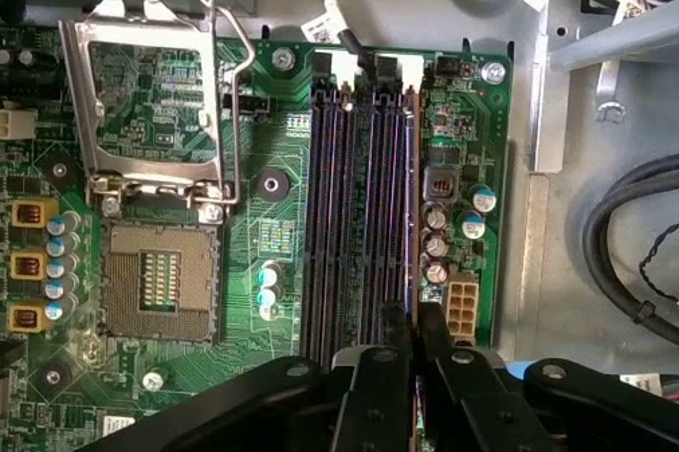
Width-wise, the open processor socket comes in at 4.0 centimetres.
